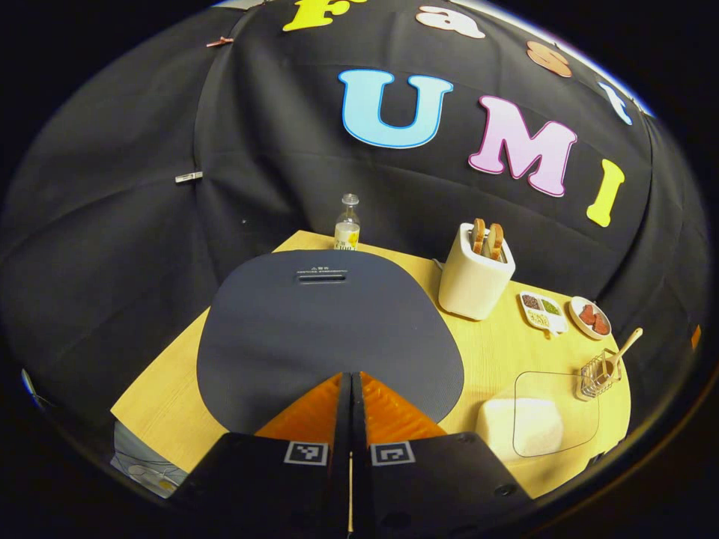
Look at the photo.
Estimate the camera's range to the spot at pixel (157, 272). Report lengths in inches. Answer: 23.0 inches, roughly.
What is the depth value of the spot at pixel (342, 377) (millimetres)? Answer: The camera is 134 millimetres from the spot at pixel (342, 377).
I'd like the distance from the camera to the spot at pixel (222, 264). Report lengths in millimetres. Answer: The spot at pixel (222, 264) sits about 813 millimetres away.
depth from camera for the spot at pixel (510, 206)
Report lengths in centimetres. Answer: The depth is 59.8 centimetres.
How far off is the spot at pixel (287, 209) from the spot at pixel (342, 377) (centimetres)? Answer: The distance is about 69.0 centimetres.
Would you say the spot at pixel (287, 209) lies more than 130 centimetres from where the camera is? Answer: nope
